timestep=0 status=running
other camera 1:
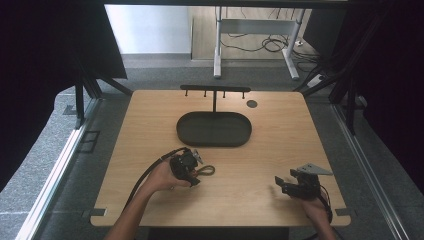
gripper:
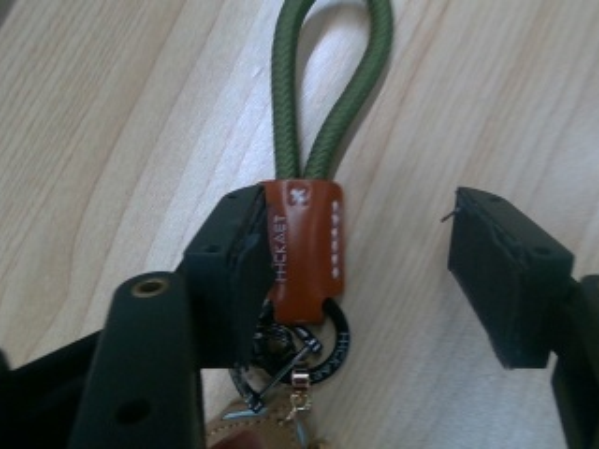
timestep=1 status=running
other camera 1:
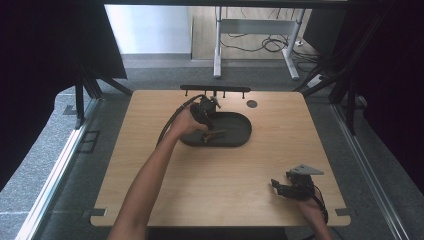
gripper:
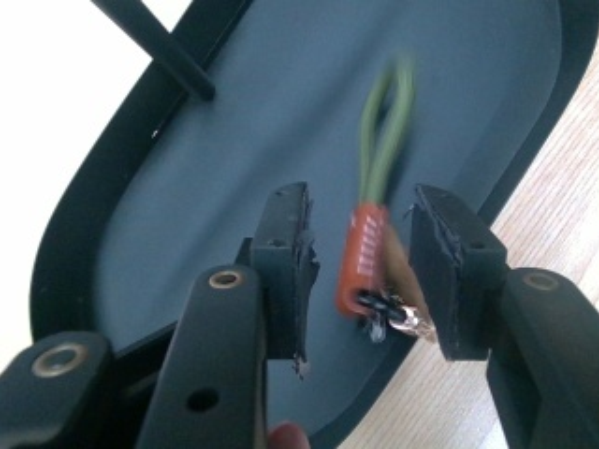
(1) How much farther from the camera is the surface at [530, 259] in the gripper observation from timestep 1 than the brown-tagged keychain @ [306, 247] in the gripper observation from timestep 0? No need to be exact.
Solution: 62 mm.
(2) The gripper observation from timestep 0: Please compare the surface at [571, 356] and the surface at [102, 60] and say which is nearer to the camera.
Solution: The surface at [571, 356].
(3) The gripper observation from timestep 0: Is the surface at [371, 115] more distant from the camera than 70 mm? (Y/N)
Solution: Y.
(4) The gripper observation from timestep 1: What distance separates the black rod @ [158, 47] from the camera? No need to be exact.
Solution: 157 mm.
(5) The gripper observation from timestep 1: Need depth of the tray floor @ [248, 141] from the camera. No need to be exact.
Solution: 199 mm.
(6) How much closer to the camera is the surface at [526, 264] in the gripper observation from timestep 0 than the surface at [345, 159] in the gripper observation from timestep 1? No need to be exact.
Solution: 121 mm.
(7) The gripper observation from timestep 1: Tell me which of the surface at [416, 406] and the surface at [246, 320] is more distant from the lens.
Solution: The surface at [416, 406].
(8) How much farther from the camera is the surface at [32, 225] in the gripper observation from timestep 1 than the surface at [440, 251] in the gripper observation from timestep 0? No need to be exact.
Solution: 97 mm.
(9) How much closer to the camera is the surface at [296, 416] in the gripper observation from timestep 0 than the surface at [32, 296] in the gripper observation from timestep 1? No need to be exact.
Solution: 60 mm.
